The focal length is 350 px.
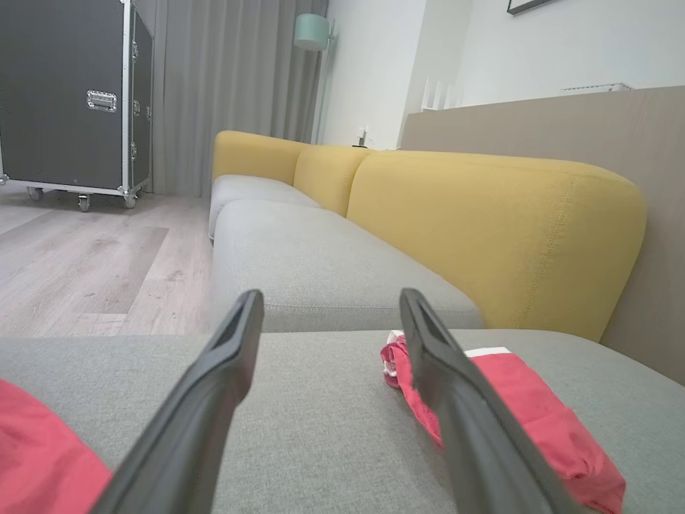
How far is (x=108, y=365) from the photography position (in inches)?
12.10

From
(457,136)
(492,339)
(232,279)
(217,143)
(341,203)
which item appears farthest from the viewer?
(217,143)

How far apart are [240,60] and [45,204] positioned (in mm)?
2057

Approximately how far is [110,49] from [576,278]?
2.55 m

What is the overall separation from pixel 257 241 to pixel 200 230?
1492 millimetres

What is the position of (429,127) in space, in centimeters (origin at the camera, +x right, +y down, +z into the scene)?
(42.0, -62.4, 171.8)

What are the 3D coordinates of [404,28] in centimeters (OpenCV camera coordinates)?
(34.4, -125.9, 196.4)

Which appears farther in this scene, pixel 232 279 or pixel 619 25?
pixel 619 25

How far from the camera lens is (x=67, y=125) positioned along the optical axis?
6.574ft

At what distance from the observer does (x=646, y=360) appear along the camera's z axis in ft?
2.62

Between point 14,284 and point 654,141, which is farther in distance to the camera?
point 14,284

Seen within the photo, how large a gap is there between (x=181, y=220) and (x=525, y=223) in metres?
2.21

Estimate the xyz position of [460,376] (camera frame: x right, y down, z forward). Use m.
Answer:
(0.024, 0.025, 0.072)

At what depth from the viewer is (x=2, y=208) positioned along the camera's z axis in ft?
6.35

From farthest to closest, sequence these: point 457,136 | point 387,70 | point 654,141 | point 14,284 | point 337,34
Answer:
1. point 337,34
2. point 387,70
3. point 457,136
4. point 14,284
5. point 654,141

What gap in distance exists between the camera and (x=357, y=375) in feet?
1.17

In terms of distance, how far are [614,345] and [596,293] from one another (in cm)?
17.7

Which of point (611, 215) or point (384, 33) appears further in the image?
point (384, 33)

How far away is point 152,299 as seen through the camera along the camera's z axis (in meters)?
1.22

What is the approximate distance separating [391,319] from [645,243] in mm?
659

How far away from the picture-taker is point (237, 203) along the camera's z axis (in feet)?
4.68

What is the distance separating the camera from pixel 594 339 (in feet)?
2.81

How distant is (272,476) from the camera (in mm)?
222
